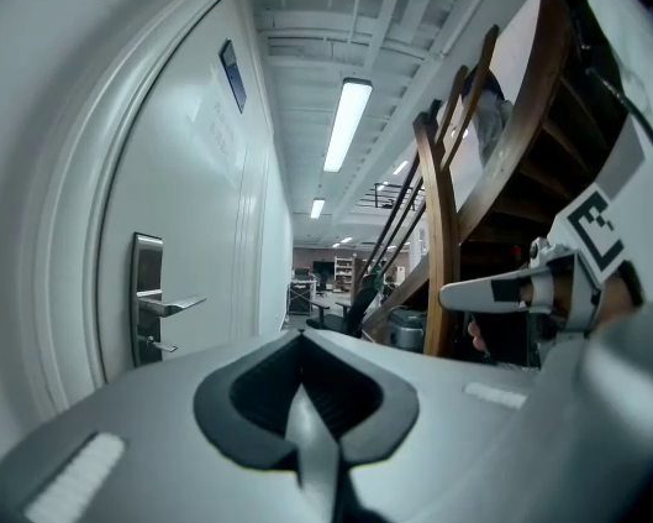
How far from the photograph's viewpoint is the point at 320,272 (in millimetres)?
3996

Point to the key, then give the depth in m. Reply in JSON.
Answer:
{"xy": [162, 346], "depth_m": 0.260}

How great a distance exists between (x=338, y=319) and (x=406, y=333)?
0.772 metres

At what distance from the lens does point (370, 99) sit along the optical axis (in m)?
1.268

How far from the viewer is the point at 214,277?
51.6 centimetres

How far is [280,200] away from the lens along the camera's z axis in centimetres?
201.5

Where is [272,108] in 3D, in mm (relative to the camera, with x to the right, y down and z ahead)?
(-392, -1194, 1135)

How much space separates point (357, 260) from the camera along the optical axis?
291.9cm

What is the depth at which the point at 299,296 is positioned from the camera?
11.969 ft

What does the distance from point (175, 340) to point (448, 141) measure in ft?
5.909

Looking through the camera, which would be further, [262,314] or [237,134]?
[262,314]

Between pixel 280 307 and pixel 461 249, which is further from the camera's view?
pixel 280 307

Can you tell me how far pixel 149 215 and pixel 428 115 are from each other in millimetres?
1764

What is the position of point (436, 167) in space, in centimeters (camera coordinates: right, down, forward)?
(77.3, -62.4, 112.0)

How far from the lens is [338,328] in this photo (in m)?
1.832

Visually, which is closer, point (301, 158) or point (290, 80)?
point (290, 80)

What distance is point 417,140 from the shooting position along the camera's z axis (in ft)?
4.051

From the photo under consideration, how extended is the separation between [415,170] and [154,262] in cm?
183.5
